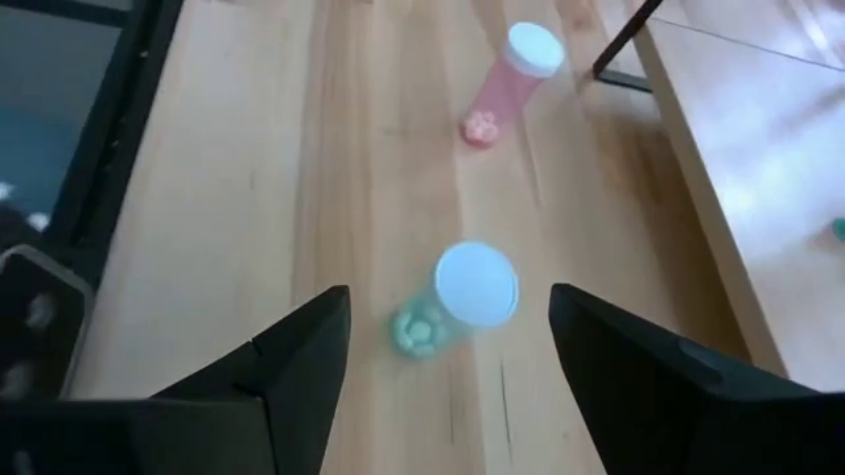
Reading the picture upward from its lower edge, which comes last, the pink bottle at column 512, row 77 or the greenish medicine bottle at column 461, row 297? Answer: the pink bottle
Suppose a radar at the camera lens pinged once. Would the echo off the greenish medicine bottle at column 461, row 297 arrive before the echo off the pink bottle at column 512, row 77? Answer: yes
